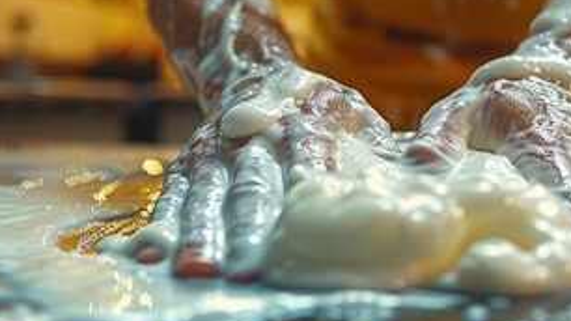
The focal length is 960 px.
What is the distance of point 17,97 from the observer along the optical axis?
152 centimetres

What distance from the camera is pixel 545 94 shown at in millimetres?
555

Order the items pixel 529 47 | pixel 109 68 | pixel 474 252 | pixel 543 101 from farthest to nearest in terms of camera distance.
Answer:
pixel 109 68, pixel 529 47, pixel 543 101, pixel 474 252

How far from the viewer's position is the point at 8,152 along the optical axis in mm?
1092

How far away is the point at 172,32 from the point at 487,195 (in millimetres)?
522

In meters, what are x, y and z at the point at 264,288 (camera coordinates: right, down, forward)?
(-0.01, 0.05, 0.37)

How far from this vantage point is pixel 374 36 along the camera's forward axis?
1343 millimetres

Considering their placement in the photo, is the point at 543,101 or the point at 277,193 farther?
the point at 543,101

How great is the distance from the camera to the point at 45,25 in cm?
306

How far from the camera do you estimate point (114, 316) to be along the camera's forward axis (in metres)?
0.34

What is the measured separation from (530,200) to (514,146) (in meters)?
0.12

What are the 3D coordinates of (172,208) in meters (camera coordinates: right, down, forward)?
(-0.06, 0.02, 0.50)

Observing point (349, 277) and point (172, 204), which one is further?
point (172, 204)

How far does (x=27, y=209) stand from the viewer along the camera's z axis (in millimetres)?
604

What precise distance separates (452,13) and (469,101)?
29.4 inches

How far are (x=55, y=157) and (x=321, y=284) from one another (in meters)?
0.68

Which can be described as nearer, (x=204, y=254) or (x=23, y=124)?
(x=204, y=254)

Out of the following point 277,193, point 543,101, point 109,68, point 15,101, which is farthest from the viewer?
point 109,68

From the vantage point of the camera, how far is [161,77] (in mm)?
3388

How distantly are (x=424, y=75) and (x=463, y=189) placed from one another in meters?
0.94

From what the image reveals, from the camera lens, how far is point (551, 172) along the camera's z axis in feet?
1.52

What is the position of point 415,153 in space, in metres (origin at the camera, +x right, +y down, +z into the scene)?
(0.07, 0.00, 0.48)

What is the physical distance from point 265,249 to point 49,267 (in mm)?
94
